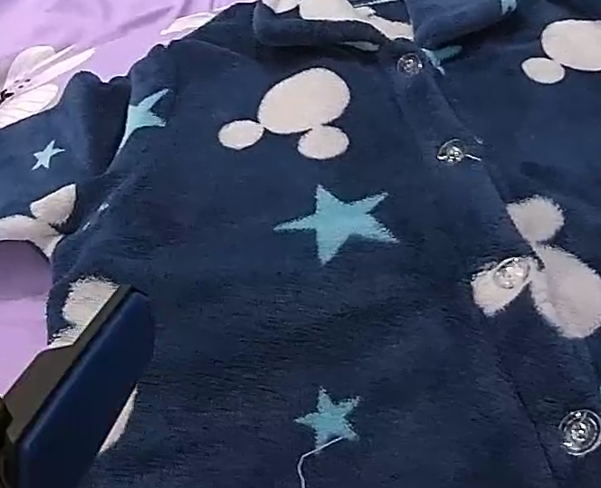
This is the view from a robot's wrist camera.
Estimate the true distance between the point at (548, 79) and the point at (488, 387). around 220 mm
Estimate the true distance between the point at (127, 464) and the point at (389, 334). around 119 mm
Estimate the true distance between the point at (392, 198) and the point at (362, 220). around 20 mm
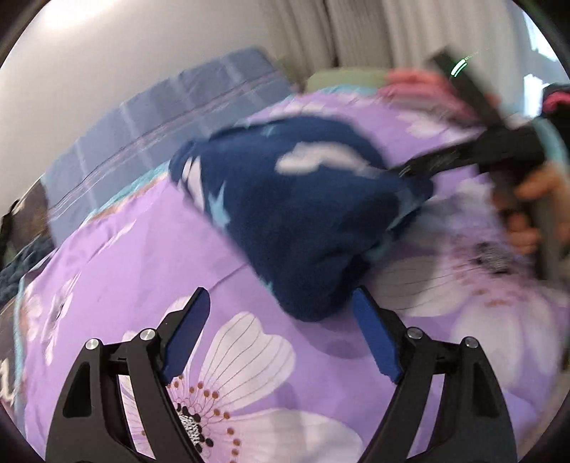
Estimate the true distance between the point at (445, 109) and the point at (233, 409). around 544 mm
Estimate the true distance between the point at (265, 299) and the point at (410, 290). around 127 mm
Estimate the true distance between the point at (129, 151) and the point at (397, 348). around 1088 mm
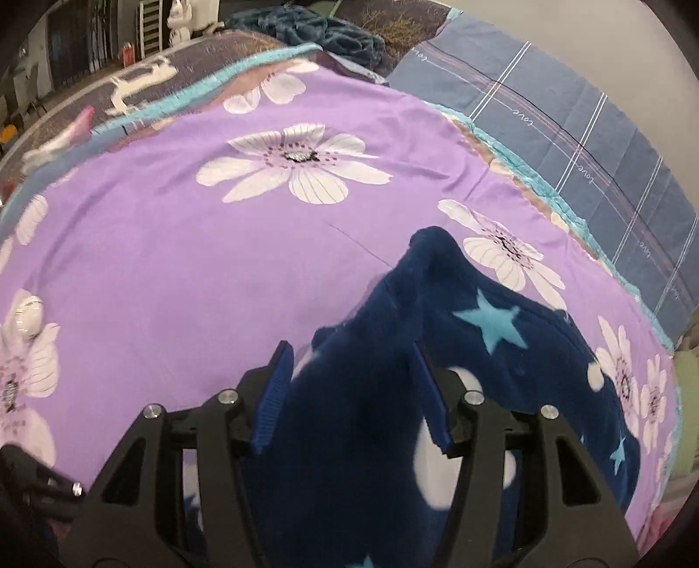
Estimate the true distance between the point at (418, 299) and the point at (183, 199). around 276 mm
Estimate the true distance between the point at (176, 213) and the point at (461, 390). around 301 mm
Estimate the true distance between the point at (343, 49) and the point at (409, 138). around 539 mm
